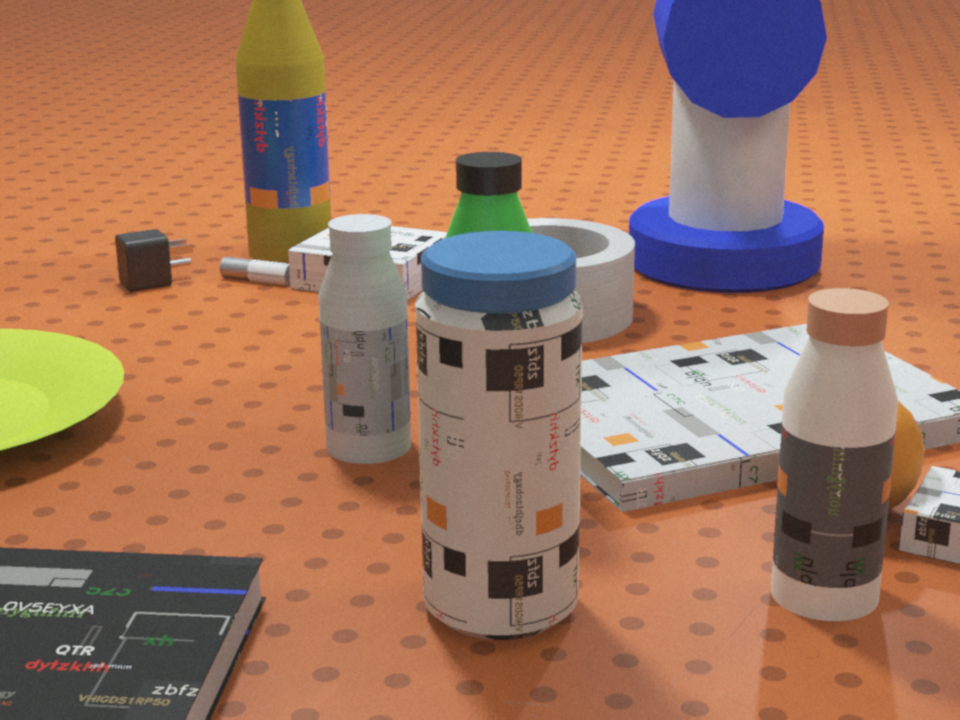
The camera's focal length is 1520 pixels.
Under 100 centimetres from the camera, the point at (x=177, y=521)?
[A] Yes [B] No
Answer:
[A]
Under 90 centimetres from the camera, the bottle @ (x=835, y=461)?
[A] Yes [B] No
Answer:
[A]
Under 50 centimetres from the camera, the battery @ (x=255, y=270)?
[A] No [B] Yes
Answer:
[A]
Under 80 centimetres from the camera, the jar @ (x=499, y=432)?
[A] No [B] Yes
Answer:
[B]
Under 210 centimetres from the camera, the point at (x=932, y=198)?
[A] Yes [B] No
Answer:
[A]
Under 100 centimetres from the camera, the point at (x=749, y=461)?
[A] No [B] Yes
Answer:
[B]
